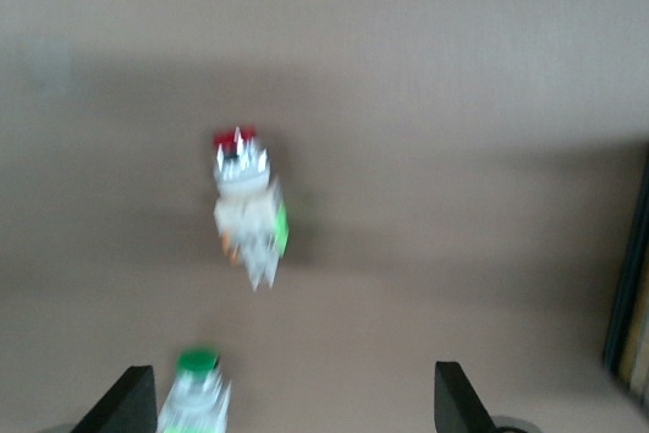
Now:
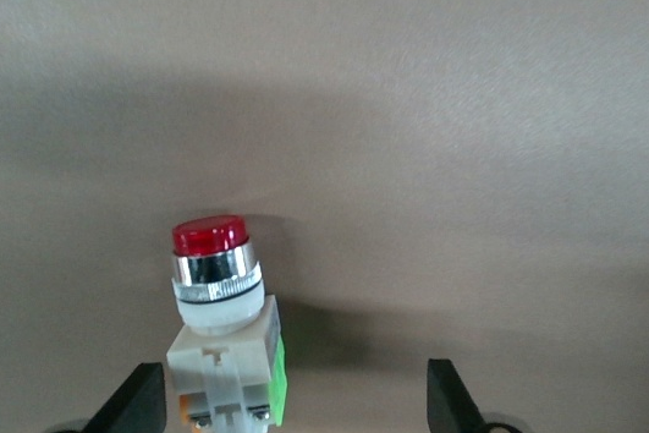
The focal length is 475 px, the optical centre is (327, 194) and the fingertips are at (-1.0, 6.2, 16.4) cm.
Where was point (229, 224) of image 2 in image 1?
[245, 132]
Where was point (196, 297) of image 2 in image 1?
[227, 179]
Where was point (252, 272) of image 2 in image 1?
[262, 162]
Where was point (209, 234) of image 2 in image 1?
[233, 133]
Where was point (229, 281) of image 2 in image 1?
[247, 168]
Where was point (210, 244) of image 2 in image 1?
[235, 143]
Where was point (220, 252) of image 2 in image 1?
[241, 148]
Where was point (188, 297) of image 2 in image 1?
[222, 179]
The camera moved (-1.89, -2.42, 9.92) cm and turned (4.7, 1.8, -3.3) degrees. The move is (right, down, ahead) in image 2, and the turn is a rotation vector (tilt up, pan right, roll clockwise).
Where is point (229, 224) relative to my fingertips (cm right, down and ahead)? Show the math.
In image 1: (245, 132)
Lens distortion: small
Corrected for the turn = (245, 132) rotated by (-4.7, -1.8, 3.3) degrees = (233, 166)
Shift in y = 166 - 224 = -58 px
Pixels from centre = 166 - 194 = -28 px
Depth = (focal length · move down - pixels from centre · move ahead) / shift = (475 · (-2.42) - (-28) · 9.92) / (-58) = (-1149.5 - (-277.76)) / (-58) = -871.74 / (-58) = 15.0 cm
Right of the camera = (x - centre x) · depth / focal length = (229 - 327) · 15.0 / 475 = -3.1 cm
Down from the camera = (y - centre y) · depth / focal length = (224 - 194) · 15.0 / 475 = 0.9 cm
From the fingertips = (right, down, depth) - fingertips = (-3.1, 0.9, 15.0) - (-1.0, 6.2, 16.4) = (-2.1, -5.3, -1.4) cm
If I closed now, would that point be between the fingertips? no
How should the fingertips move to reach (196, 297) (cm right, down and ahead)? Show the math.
In image 1: (227, 179)
Lens distortion: small
Corrected for the turn = (227, 179) rotated by (-4.7, -1.8, 3.3) degrees = (211, 212)
Shift in y = 212 - 297 = -85 px
Pixels from centre = 212 - 194 = 18 px
Depth = (focal length · move down - pixels from centre · move ahead) / shift = (475 · (-2.42) - 18 · 9.92) / (-85) = (-1149.5 - 178.56) / (-85) = -1328.06 / (-85) = 15.6 cm
Right of the camera = (x - centre x) · depth / focal length = (196 - 327) · 15.6 / 475 = -4.3 cm
Down from the camera = (y - centre y) · depth / focal length = (297 - 194) · 15.6 / 475 = 3.4 cm
From the fingertips = (right, down, depth) - fingertips = (-4.3, 3.4, 15.6) - (-1.0, 6.2, 16.4) = (-3.3, -2.8, -0.8) cm
If I closed now, would that point be between the fingertips? no
